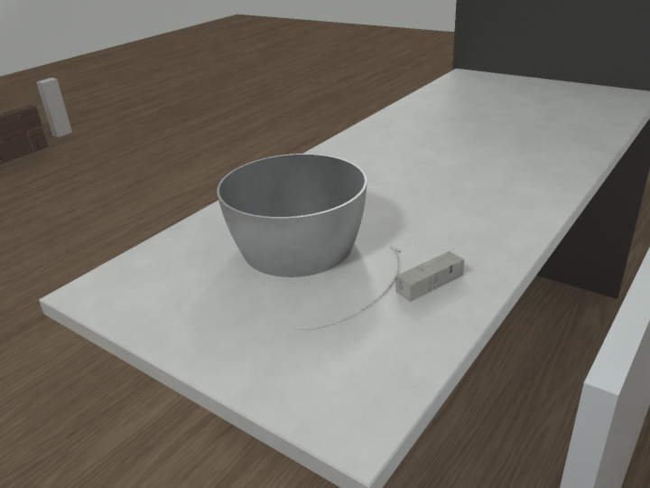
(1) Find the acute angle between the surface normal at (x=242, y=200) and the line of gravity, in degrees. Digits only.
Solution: 78
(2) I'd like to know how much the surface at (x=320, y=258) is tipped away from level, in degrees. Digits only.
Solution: 74
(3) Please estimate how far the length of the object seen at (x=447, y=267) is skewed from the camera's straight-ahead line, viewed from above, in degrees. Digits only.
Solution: 57
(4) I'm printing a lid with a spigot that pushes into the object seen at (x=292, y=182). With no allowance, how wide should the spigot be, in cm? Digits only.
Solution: 22.5
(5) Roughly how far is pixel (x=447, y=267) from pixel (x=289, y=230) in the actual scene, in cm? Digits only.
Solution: 23.2
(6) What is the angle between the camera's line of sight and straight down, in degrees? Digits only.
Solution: 59
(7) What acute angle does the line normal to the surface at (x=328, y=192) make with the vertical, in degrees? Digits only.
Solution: 76
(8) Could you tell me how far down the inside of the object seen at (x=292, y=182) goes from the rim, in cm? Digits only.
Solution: 10.7
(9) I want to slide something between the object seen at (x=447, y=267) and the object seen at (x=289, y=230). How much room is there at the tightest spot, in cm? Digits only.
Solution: 10.0
